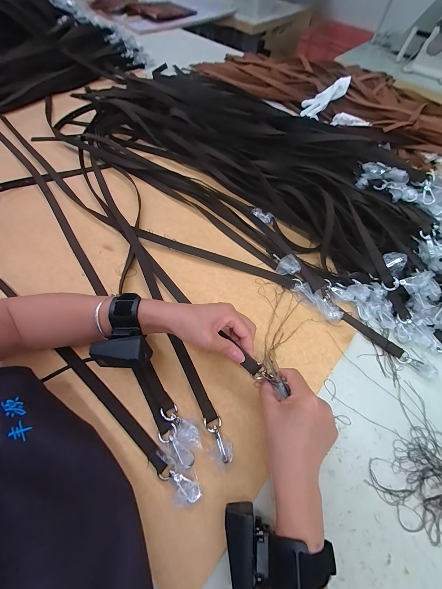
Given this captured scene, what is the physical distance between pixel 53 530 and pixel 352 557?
297 millimetres

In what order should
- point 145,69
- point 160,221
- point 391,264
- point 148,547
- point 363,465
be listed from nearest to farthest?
point 148,547 < point 363,465 < point 391,264 < point 160,221 < point 145,69

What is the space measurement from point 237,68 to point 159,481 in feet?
3.769

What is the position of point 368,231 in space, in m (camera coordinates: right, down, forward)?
(0.277, -0.120, 0.443)

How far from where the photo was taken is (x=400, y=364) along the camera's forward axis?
0.370 metres

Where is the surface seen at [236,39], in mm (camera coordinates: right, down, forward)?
(97, -1575, 1419)

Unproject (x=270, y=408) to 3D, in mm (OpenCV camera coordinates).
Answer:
(58, 131, 280)

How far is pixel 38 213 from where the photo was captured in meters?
0.480

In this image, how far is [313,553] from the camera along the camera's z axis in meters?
0.211

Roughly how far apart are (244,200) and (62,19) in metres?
1.026

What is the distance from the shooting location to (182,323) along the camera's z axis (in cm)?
28.1

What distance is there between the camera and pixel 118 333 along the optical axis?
0.298 meters

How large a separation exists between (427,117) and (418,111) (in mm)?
27

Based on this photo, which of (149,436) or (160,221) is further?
(160,221)

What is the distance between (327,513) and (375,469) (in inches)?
3.16

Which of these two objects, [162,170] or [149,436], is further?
[162,170]

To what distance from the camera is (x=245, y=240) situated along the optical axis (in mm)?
481

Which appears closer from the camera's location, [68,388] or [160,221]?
[68,388]

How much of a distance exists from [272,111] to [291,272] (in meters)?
0.391

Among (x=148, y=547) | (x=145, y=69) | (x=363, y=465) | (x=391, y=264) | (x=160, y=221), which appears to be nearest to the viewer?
(x=148, y=547)

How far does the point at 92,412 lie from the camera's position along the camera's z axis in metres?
0.314

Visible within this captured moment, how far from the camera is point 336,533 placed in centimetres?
27.2

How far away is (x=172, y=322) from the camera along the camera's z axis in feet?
0.934
